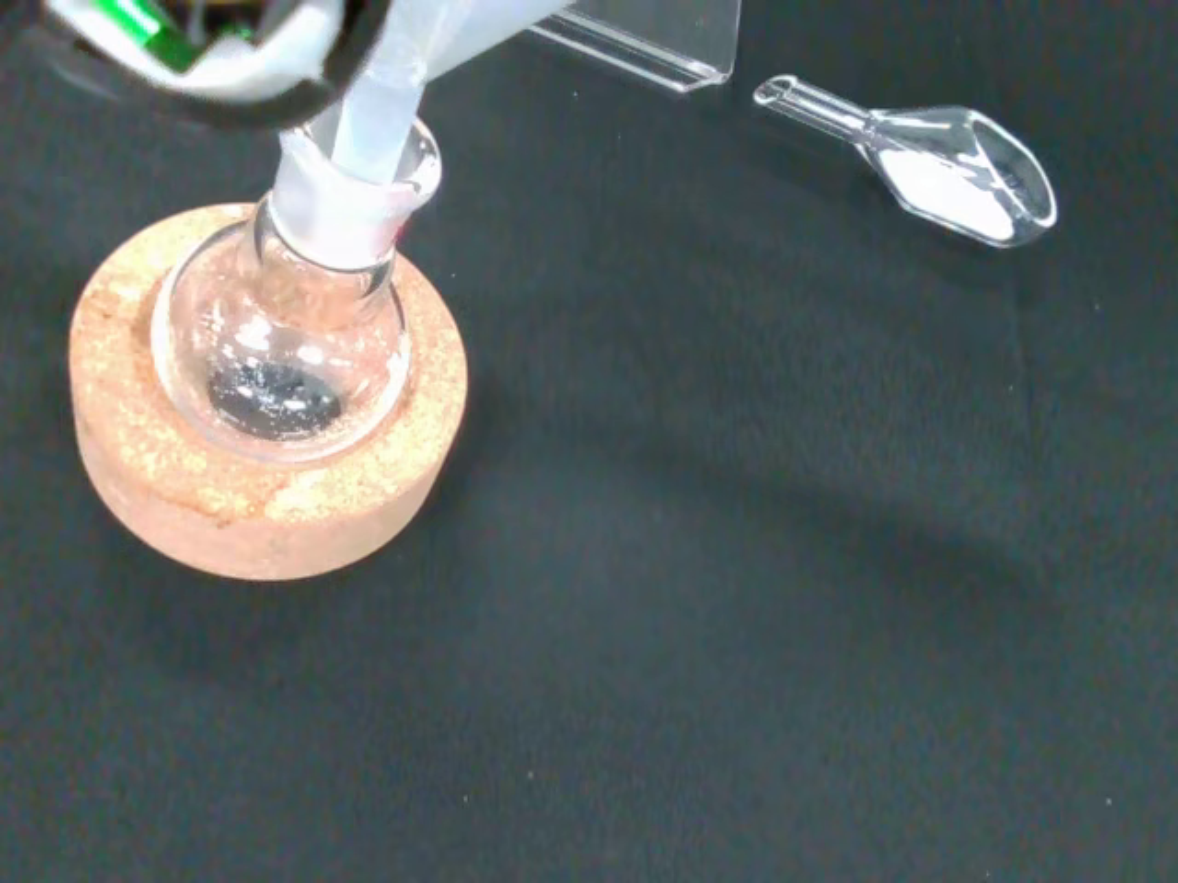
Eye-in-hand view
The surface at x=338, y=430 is 3.2 cm above the table.
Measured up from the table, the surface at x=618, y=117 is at 0.0 cm.
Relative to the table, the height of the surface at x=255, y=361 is 4.1 cm.
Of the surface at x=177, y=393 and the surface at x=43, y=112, the surface at x=43, y=112 is lower.
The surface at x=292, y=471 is 2.9 cm above the table.
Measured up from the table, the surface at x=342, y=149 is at 9.8 cm.
